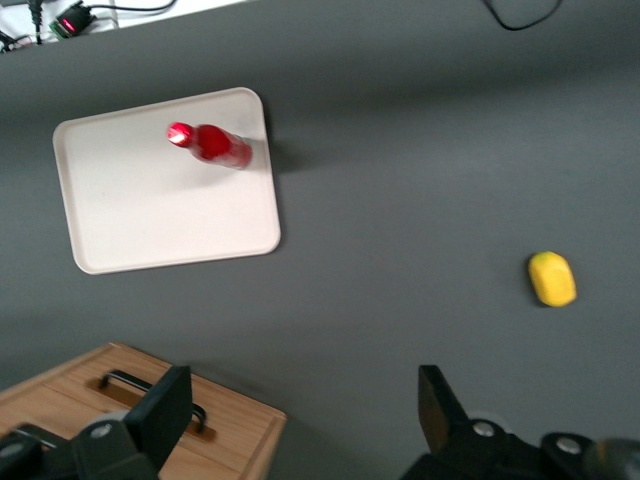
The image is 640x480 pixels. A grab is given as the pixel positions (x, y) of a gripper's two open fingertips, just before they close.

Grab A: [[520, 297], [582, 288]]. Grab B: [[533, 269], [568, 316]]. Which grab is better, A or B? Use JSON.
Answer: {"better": "A", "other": "finger_hits_object"}

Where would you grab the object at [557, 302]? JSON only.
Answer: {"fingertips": [[519, 273], [576, 283]]}

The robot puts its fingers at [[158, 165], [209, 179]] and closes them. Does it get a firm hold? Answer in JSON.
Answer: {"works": false, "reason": "misses"}

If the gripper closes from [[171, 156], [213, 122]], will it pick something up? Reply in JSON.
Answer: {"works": true}

